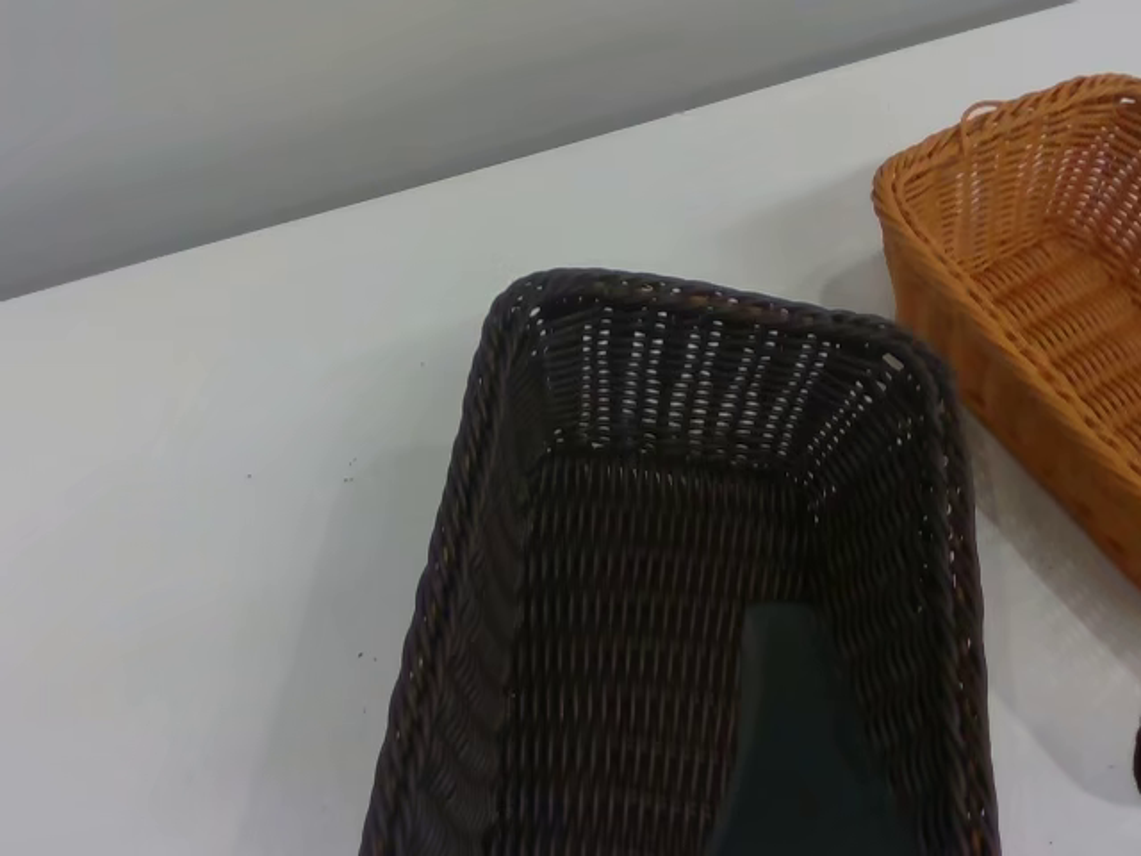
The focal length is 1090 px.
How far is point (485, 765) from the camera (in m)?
0.44
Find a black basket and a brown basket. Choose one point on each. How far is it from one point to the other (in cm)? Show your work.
Black basket: pixel (678, 535), depth ≈ 51.6 cm
Brown basket: pixel (1052, 286), depth ≈ 63.5 cm
Offset in the image plane ≈ 26.3 cm
Depth offset = 63.5 - 51.6 = 11.9 cm
Straight-line distance = √(offset in the image plane² + depth offset²) = √(26.3² + 11.9²) = 28.9 cm
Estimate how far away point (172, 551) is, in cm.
51.2
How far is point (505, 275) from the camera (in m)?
0.62
